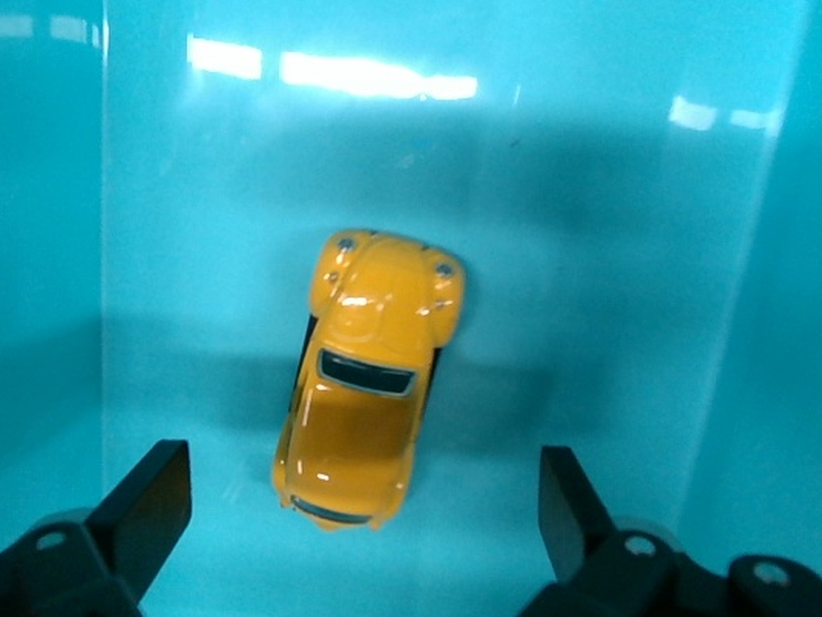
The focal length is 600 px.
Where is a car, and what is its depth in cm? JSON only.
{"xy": [387, 293], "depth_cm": 17.6}
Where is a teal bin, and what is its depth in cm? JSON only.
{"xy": [707, 218], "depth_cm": 19.4}
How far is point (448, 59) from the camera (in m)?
0.185
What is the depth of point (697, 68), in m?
0.184
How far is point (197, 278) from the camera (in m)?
0.203
